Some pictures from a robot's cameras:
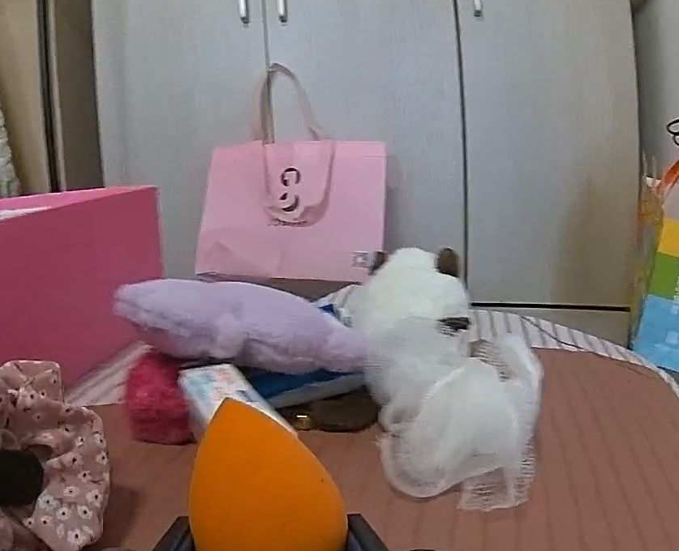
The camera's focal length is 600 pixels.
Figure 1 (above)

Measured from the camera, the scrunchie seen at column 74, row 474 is 159 mm away.
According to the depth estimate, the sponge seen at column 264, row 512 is 108 mm from the camera.
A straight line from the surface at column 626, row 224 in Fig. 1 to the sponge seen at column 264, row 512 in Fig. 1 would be 941 mm long.
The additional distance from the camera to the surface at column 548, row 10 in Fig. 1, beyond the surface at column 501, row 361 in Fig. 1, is 634 mm.
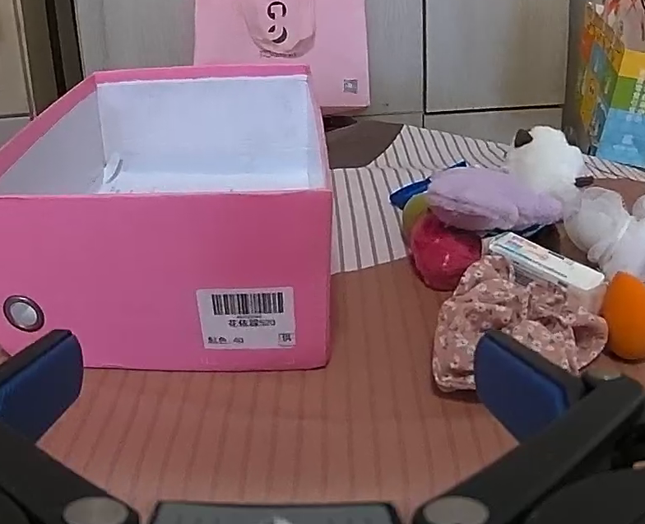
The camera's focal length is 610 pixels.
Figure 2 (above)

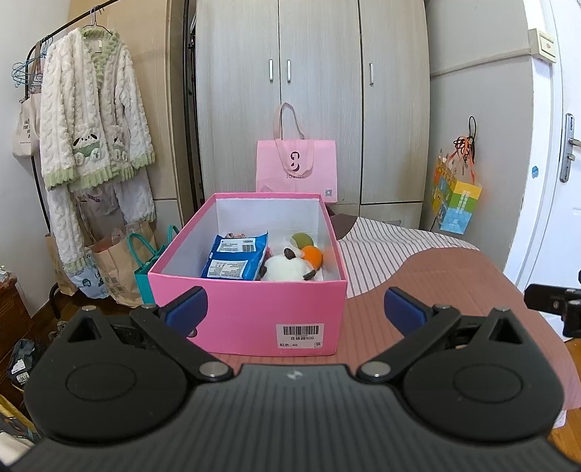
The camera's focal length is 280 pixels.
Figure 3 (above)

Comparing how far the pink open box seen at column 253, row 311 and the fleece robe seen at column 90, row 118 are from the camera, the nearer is the pink open box.
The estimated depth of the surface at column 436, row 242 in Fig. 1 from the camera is 949 mm.
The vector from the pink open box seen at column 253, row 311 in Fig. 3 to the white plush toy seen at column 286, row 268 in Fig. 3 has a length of 103 mm.
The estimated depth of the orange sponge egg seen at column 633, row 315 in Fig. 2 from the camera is 306 mm.
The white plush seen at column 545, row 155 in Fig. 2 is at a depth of 414 mm.
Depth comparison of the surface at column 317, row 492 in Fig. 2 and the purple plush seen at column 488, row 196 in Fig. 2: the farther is the purple plush seen at column 488, row 196 in Fig. 2.
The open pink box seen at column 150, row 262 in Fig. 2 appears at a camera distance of 264 mm.
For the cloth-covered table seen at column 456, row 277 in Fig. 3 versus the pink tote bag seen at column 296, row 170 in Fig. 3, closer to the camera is the cloth-covered table.
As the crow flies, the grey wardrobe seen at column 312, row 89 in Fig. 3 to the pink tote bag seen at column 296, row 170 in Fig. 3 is 317 mm.
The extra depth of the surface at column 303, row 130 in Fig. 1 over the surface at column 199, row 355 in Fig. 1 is 717 mm.
